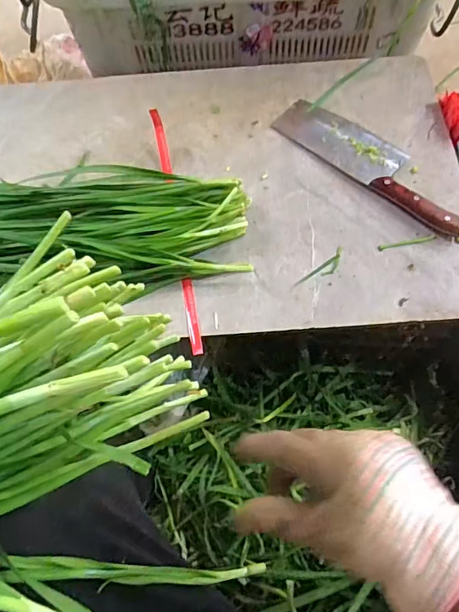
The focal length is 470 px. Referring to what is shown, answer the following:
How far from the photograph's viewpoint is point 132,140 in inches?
25.70

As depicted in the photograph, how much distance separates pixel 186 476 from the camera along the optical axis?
2.077 ft

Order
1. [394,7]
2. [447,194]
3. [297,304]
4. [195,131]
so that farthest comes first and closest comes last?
1. [394,7]
2. [195,131]
3. [447,194]
4. [297,304]

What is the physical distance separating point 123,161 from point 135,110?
87 millimetres

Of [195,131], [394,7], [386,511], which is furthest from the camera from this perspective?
[394,7]

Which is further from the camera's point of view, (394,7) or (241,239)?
(394,7)

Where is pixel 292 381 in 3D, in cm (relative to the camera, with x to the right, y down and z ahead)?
(9.0, 10.7, 66.3)

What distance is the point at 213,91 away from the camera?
0.685 meters

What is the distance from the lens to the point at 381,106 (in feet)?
2.193

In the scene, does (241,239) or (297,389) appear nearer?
(241,239)

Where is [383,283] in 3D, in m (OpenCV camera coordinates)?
(0.183, -0.027, 0.550)

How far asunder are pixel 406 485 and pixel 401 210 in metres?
0.406

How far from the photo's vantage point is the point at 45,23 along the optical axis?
3.311 feet

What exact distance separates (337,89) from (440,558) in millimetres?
636

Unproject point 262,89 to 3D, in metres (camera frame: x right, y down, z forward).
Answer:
(0.050, -0.319, 0.687)

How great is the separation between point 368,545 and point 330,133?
537mm

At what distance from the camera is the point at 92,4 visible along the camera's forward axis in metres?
0.725

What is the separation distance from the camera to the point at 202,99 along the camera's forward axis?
680 mm

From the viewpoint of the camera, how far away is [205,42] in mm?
809

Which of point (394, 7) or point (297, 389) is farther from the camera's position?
point (394, 7)

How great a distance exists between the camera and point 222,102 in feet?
2.211

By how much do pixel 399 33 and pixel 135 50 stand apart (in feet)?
1.498

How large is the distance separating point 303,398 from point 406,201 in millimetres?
292
